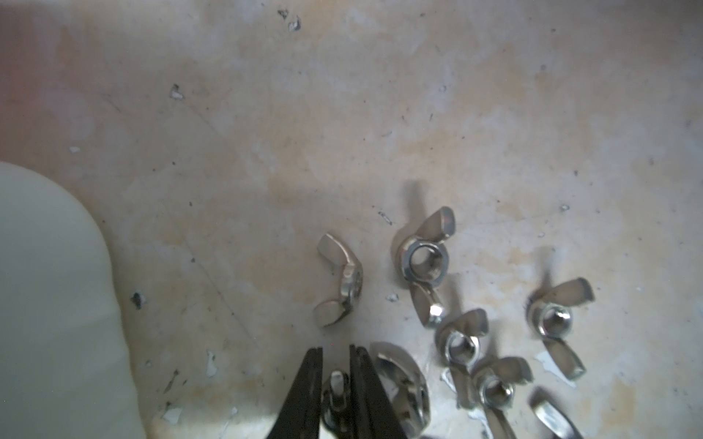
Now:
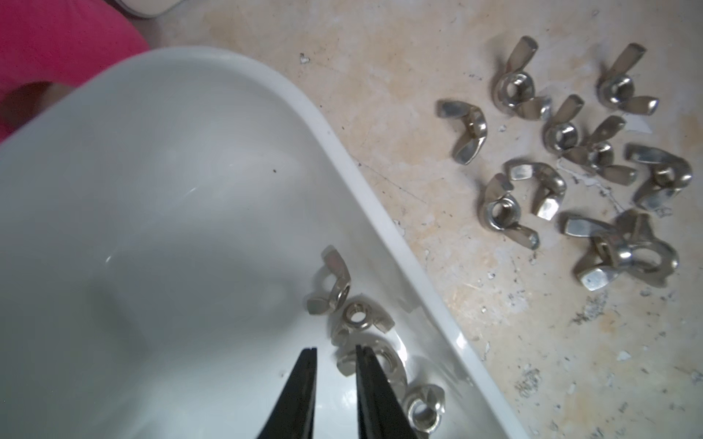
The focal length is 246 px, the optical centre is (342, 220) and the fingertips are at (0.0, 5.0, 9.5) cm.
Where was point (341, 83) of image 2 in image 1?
[211, 146]
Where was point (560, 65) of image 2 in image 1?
[496, 251]
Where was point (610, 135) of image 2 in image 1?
[515, 380]
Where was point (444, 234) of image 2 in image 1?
[265, 396]
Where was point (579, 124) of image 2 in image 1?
[485, 339]
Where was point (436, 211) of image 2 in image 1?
[267, 364]
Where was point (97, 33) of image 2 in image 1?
out of view
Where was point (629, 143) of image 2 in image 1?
[542, 388]
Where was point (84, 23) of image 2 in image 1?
out of view
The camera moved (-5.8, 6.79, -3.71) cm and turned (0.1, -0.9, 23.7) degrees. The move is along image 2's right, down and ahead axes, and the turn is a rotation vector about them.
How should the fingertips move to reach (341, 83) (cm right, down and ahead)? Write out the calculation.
Same point in image 1: (211, 146)
Lens distortion: small
With the camera's turn undone = (211, 146) rotated by (-0.1, 0.9, -23.7) degrees = (198, 205)
Parallax in x = 198 − 341 = -143 px
Pixels from centre = 198 − 342 = -144 px
Depth = (focal length × move right − pixels from centre × move ahead) / parallax = (246 × (-5.8) − (-144) × (-3.71)) / (-143) = (-1426.8 − 534.24) / (-143) = -1961.04 / (-143) = 13.7 cm
Right of the camera ≈ 0.0 cm
Down from the camera ≈ -7.1 cm
Offset = (right, down, depth) − fingertips = (0.0, -7.1, 13.7) − (0.0, 5.0, 9.5) = (0.0, -12.1, 4.2) cm
Is that point where the fingertips would close? no
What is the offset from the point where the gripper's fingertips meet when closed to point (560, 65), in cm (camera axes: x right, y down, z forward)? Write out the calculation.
Same point in image 1: (496, 251)
Lens distortion: small, but non-square pixels can throw off triangulation
Depth by eye ≈ 13.9 cm
Right of the camera ≈ 12.4 cm
Down from the camera ≈ -8.2 cm
Offset = (right, down, depth) − fingertips = (12.4, -8.2, 13.9) − (0.0, 5.0, 9.5) = (12.4, -13.2, 4.4) cm
Is that point where the fingertips would close? no
